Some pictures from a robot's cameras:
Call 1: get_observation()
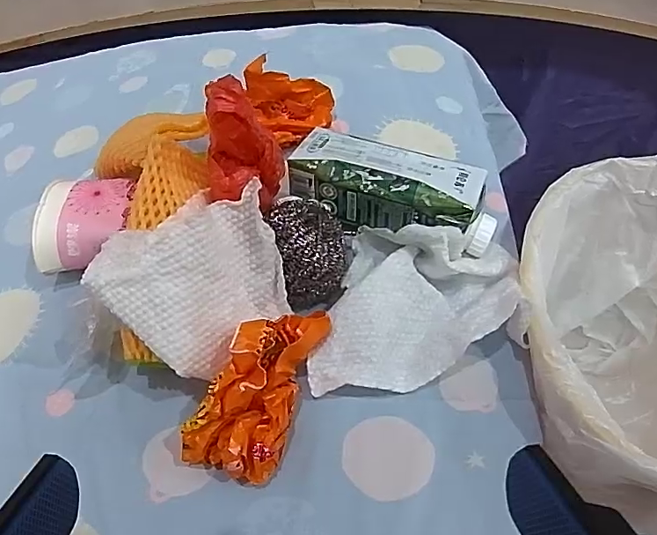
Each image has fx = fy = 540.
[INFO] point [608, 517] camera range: 7.8 centimetres
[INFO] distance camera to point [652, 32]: 48.3 centimetres
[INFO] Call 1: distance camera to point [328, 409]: 28.7 centimetres
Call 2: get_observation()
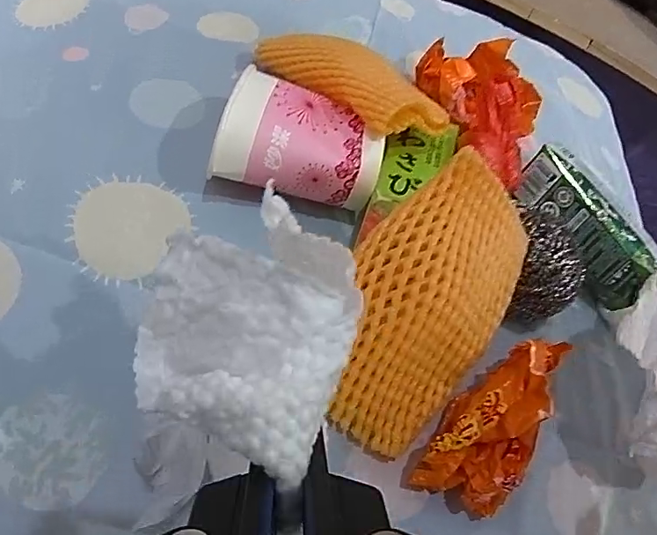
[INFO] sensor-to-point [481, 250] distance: 23.1 centimetres
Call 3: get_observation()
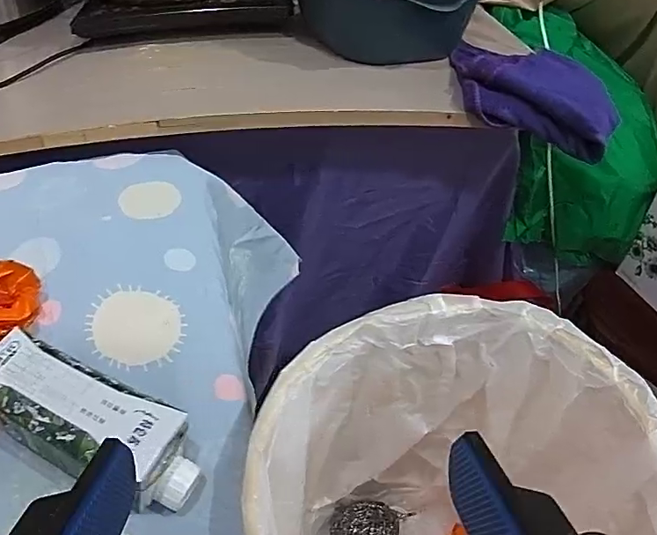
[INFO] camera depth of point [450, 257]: 80.1 centimetres
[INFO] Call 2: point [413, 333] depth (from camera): 22.1 centimetres
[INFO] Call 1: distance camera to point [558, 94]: 67.4 centimetres
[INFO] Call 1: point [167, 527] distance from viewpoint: 24.7 centimetres
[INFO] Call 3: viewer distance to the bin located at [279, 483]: 26.1 centimetres
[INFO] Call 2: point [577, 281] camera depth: 26.6 centimetres
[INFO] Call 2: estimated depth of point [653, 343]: 21.4 centimetres
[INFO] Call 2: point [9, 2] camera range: 34.6 centimetres
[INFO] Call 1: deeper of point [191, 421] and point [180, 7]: point [180, 7]
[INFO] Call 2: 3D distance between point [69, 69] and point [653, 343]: 37.4 centimetres
